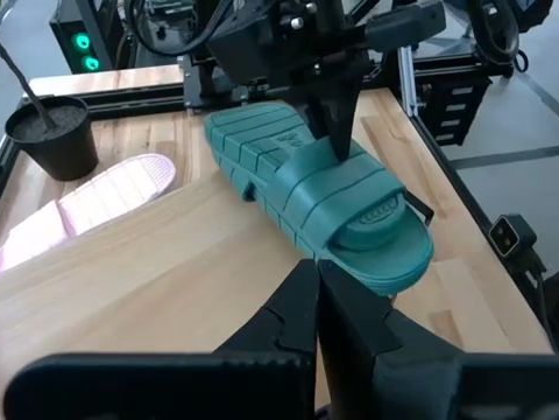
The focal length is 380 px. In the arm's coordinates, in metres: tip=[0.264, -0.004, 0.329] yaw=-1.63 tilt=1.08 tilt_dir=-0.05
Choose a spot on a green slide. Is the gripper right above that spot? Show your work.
Green slide: pixel (333, 203)
Spot straight below the gripper: below the image
Gap right in the image ≈ 0.022 m
Gap up in the image ≈ 0.147 m
Image right, in the arm's axes = (cos(yaw), sin(yaw)) = (cos(-1.63), sin(-1.63)) = (-0.059, -0.998)
Image up, in the arm's axes = (-sin(yaw), cos(yaw)) = (0.998, -0.059)
Move = gap right × image right + gap up × image up = 0.022 × (-0.059, -0.998) + 0.147 × (0.998, -0.059) = (0.145, -0.031) m
Target = tip + move = (0.264, -0.004) + (0.145, -0.031) = (0.409, -0.035) m
Distance to move = √(0.145² + (-0.031)²) = 0.148 m
Lined up (within 0.02 m)? 0.148 ≥ 0.02, so no
